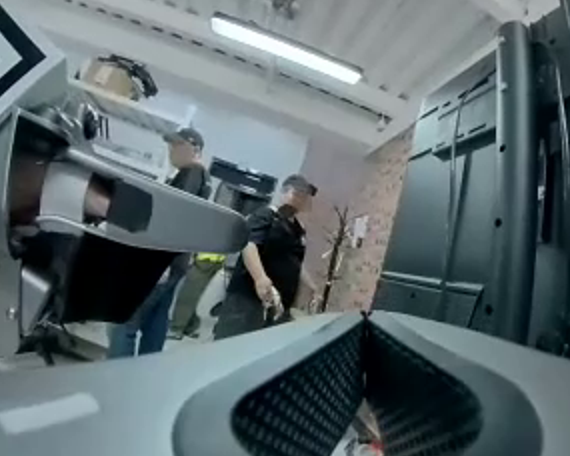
Who's closer to the camera, pixel (535, 175) or pixel (193, 159)?
pixel (535, 175)
Who's closer to the camera, pixel (161, 333) or pixel (351, 111)?
pixel (161, 333)
Who's closer to the camera, pixel (177, 29) or pixel (193, 139)?
pixel (193, 139)
Looking at this photo, what's the depth of pixel (313, 81), in m? Leave out the unit.
2.86
